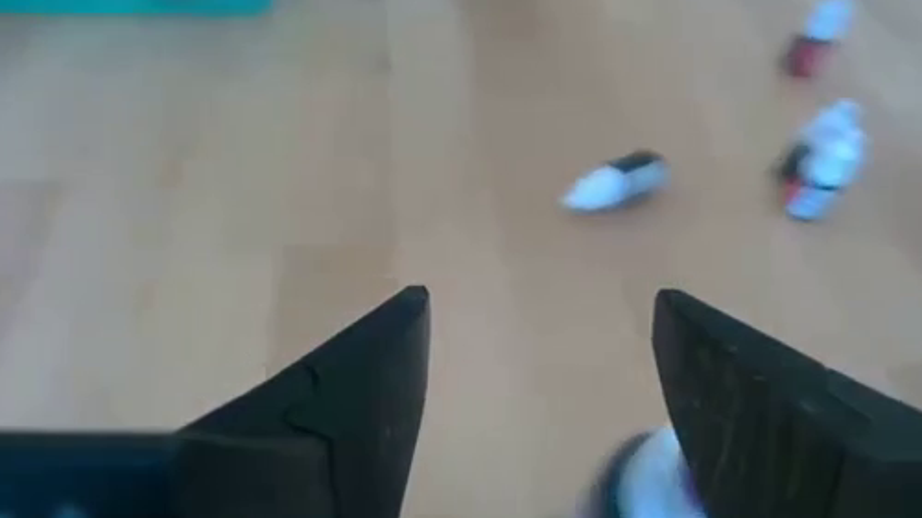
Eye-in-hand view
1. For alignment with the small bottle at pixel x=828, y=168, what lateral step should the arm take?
About 14.1 cm to the right, I think.
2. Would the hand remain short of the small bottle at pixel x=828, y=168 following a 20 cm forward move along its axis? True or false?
false
